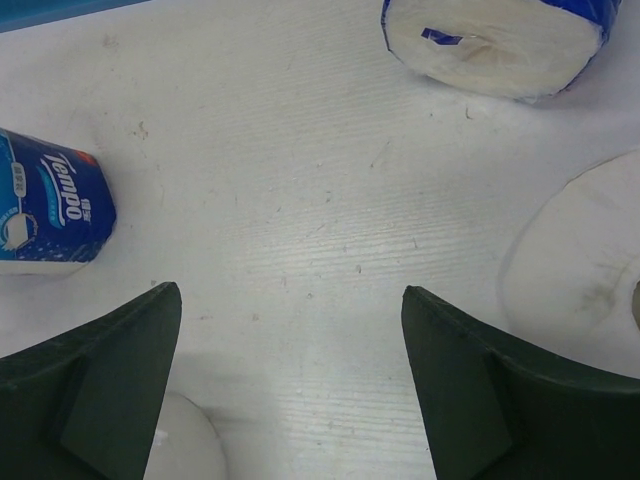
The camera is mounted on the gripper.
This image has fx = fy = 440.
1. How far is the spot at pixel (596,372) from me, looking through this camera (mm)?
Maybe 80mm.
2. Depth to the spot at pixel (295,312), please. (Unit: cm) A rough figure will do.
The depth is 30cm.
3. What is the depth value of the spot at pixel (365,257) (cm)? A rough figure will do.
Around 28cm.
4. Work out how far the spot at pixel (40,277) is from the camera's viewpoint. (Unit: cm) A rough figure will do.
Somewhere near 38cm.
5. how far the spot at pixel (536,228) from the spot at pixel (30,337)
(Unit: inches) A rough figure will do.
Estimated: 16in.
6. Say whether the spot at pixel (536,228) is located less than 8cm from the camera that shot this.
No.
